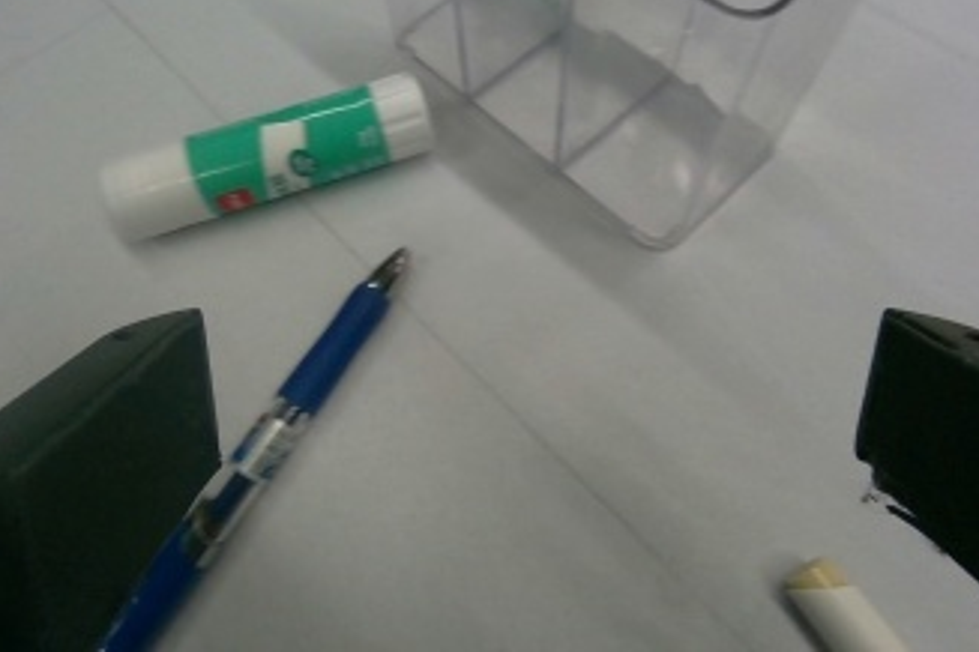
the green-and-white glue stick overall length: 9.5 centimeters.
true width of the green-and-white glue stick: 2.4 centimeters.
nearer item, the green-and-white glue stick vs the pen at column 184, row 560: The pen.
